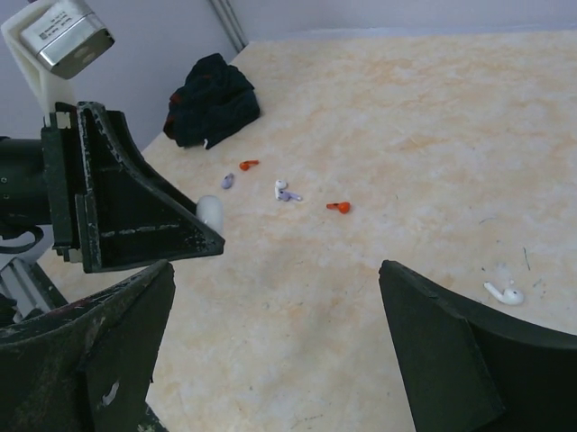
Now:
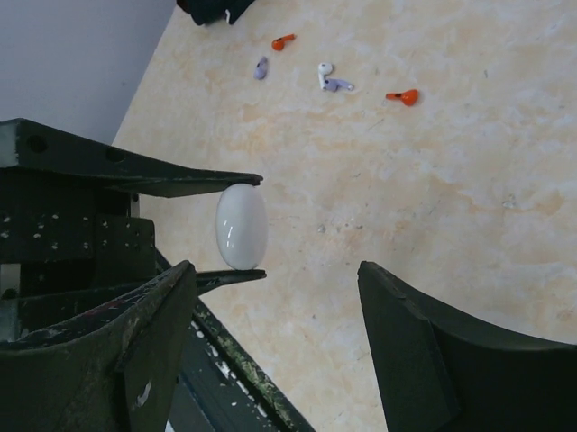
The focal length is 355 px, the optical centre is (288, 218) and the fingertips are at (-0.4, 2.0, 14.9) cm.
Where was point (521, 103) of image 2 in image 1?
[420, 216]
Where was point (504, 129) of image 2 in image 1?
[410, 231]
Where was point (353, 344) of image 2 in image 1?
[288, 412]
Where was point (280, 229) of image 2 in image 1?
[227, 306]
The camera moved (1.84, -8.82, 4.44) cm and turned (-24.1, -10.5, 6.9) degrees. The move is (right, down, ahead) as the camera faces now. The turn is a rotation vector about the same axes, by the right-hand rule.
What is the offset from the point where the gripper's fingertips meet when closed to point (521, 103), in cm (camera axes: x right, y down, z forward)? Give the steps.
Same point in image 1: (420, 216)
Lens distortion: small
Corrected for the turn = (420, 216) rotated by (24.1, 10.5, -6.9) degrees = (511, 23)
Disparity in y = 23 - 103 = -80 px
Pixels from centre = 23 - 218 = -195 px
Depth = (focal length · move down - pixels from centre · move ahead) / disparity = (355 · (-8.82) - (-195) · 4.44) / (-80) = (-3131.1 - (-865.8)) / (-80) = -2265.3 / (-80) = 28.3 cm
Right of the camera ≈ 18.9 cm
Down from the camera ≈ -9.3 cm
Offset = (right, down, depth) - fingertips = (18.9, -9.3, 28.3) - (-0.4, 2.0, 14.9) = (19.3, -11.3, 13.4) cm
Is that point where the fingertips would close? no
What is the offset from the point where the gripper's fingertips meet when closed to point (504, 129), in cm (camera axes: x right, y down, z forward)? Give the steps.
Same point in image 1: (410, 231)
Lens distortion: small
Corrected for the turn = (410, 231) rotated by (24.1, 10.5, -6.9) degrees = (496, 45)
Disparity in y = 45 - 129 = -84 px
Pixels from centre = 45 - 218 = -173 px
Depth = (focal length · move down - pixels from centre · move ahead) / disparity = (355 · (-8.82) - (-173) · 4.44) / (-84) = (-3131.1 - (-768.12)) / (-84) = -2362.98 / (-84) = 28.1 cm
Right of the camera ≈ 17.4 cm
Down from the camera ≈ -7.2 cm
Offset = (right, down, depth) - fingertips = (17.4, -7.2, 28.1) - (-0.4, 2.0, 14.9) = (17.8, -9.2, 13.2) cm
Is that point where the fingertips would close? no
